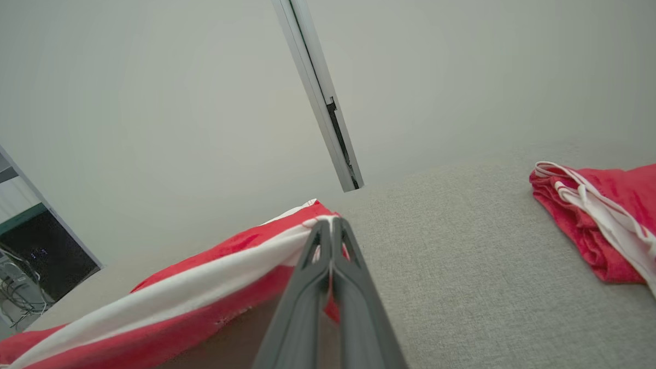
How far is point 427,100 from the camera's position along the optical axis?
2.011 ft

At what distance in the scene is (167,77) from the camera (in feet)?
1.878

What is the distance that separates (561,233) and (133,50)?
2.487 feet

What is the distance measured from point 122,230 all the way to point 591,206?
1067 millimetres

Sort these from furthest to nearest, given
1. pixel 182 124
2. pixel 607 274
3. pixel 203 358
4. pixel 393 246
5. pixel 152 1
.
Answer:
pixel 182 124
pixel 152 1
pixel 393 246
pixel 203 358
pixel 607 274

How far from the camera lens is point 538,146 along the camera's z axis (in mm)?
398

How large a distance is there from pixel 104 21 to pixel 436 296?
0.746 m

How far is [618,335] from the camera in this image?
14.8 cm

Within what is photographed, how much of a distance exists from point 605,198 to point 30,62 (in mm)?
998

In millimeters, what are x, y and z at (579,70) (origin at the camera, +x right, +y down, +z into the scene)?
(539, -243, 552)

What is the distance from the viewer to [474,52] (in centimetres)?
56.3

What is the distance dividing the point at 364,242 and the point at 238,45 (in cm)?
47.0

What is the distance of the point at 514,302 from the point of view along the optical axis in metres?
0.190

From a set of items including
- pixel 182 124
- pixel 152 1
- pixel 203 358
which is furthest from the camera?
pixel 182 124

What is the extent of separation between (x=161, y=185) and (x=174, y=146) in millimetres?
137

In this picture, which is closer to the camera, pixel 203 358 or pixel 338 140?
pixel 203 358

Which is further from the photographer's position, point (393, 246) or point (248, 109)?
point (248, 109)

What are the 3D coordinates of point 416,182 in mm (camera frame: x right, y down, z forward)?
(136, -3, 415)

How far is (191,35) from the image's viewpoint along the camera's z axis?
0.527 m

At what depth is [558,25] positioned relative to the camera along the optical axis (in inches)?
20.59

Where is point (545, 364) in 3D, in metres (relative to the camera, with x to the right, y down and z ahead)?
(0.126, 0.105, 0.151)

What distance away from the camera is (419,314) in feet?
0.680

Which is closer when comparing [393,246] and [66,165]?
[393,246]
